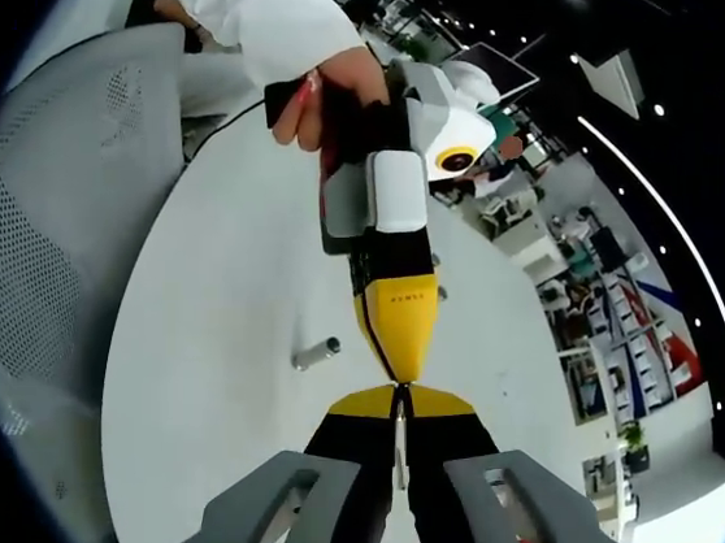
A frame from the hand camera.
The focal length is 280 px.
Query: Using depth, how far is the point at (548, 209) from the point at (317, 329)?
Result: 572.6 cm
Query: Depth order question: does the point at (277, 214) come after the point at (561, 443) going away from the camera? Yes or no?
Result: no
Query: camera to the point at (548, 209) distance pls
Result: 444.5 cm
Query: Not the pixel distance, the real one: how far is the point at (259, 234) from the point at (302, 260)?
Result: 5.7 cm
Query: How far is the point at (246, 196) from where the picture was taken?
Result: 29.5 cm
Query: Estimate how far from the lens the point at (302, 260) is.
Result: 30.7 cm
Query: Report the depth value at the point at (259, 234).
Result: 28.4 cm
